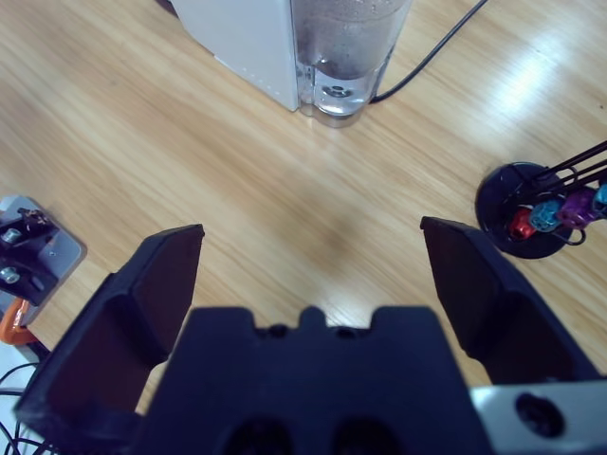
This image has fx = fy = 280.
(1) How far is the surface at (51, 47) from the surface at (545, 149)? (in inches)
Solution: 25.1
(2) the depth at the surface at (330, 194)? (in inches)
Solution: 12.7
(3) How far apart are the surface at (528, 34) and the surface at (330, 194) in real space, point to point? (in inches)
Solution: 13.4
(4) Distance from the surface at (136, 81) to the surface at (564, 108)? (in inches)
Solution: 20.9
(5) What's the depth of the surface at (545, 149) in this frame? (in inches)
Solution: 13.0
